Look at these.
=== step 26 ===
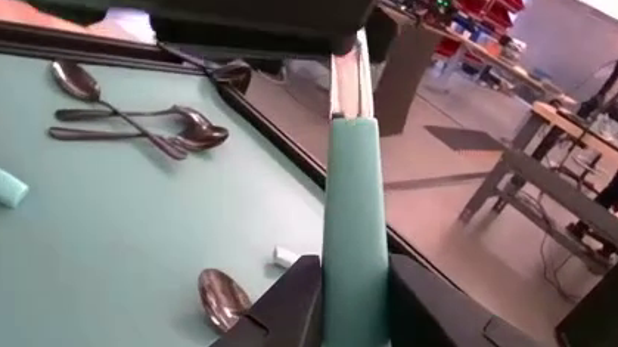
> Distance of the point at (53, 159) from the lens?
0.38 m.
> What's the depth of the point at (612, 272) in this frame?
2.14 m.
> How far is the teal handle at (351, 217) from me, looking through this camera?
0.10 m.
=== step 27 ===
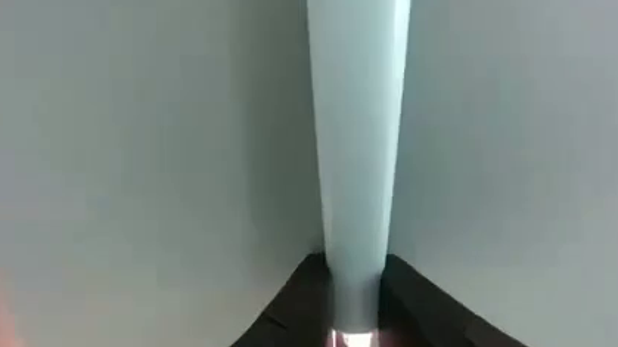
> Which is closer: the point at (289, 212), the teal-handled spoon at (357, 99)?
The teal-handled spoon at (357, 99).
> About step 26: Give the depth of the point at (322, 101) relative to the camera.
3.93 m.
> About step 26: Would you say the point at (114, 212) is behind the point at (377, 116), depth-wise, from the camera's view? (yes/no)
No.
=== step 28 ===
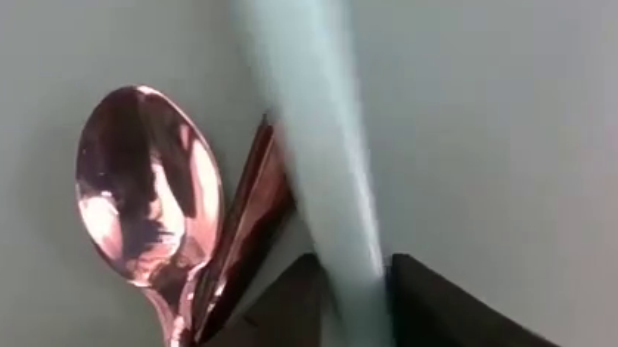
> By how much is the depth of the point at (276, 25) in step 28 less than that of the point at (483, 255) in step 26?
2.67 m.
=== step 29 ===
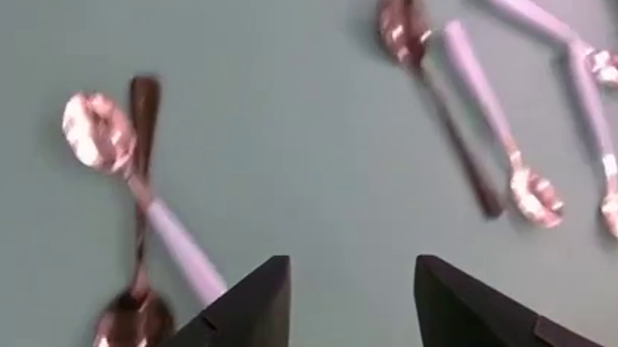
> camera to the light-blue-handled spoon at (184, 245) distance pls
0.26 m.
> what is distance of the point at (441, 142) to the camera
0.32 m.
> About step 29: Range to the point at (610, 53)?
0.38 m.
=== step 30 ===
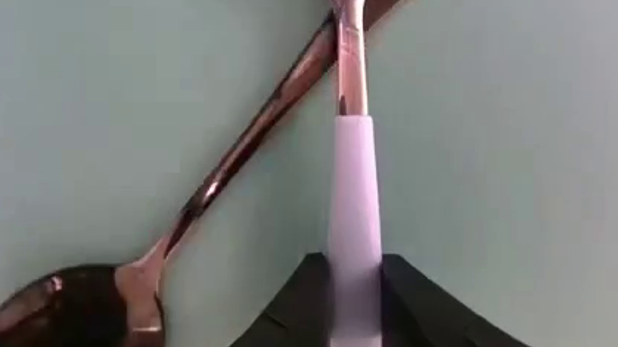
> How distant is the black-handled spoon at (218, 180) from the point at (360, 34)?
0.05 m.
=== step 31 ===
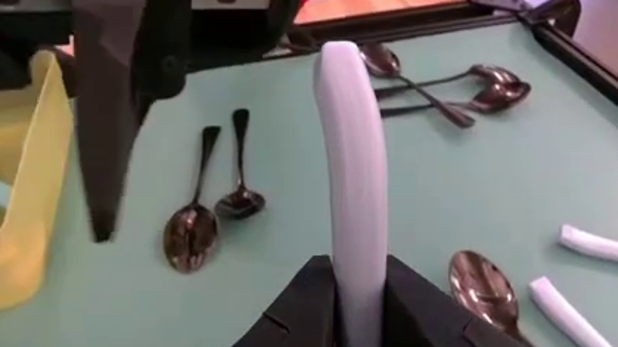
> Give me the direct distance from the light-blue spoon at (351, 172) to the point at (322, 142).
0.36 m.
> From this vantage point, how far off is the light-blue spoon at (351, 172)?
0.08 m.
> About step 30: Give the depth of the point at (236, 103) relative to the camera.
0.12 m.
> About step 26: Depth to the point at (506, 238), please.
3.15 m.
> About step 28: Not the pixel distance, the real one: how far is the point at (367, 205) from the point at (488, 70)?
0.04 m.
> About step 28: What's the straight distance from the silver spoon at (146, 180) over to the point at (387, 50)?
0.05 m.
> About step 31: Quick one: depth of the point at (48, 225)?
0.37 m.
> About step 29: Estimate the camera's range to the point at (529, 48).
0.36 m.
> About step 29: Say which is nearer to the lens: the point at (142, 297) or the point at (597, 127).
The point at (142, 297).
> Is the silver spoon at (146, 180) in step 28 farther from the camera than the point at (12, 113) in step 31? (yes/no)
No.
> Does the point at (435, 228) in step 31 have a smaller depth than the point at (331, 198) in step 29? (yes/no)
No.
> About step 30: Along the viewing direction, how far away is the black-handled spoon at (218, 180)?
0.12 m.
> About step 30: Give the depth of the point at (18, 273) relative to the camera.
0.12 m.
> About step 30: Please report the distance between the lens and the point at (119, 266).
0.12 m.
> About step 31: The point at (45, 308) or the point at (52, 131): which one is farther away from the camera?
The point at (52, 131).
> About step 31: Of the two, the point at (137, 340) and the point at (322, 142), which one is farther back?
The point at (322, 142).
